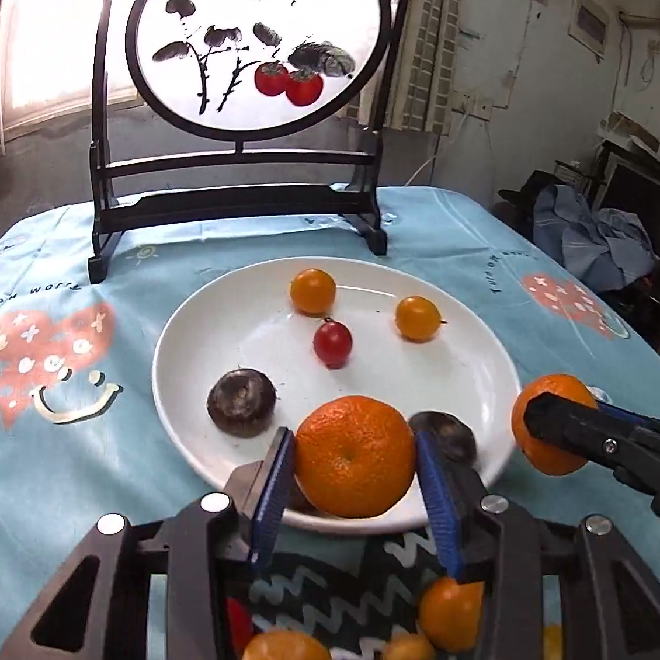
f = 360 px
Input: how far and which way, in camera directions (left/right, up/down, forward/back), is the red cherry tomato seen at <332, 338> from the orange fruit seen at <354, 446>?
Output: 16 millimetres to the left, then 37 millimetres up, then 143 millimetres forward.
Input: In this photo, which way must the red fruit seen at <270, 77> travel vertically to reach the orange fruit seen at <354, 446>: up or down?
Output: Down.
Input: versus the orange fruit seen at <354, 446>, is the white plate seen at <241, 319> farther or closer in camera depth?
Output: Farther.
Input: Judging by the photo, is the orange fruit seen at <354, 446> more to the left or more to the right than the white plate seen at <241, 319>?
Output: Right.
